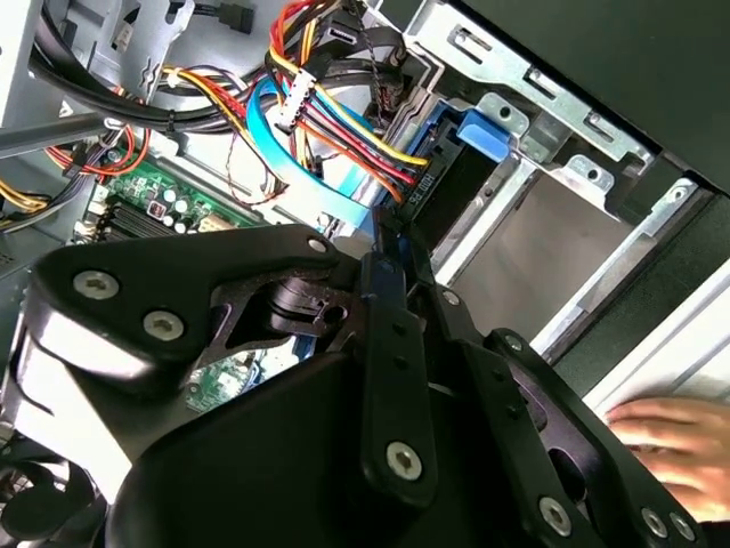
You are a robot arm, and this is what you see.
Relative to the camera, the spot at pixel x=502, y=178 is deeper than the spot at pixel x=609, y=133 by 0.024m.
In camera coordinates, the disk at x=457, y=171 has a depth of 0.151m.
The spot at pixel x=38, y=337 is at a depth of 0.066m.
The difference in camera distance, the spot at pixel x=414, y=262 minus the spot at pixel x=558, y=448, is 0.037m.
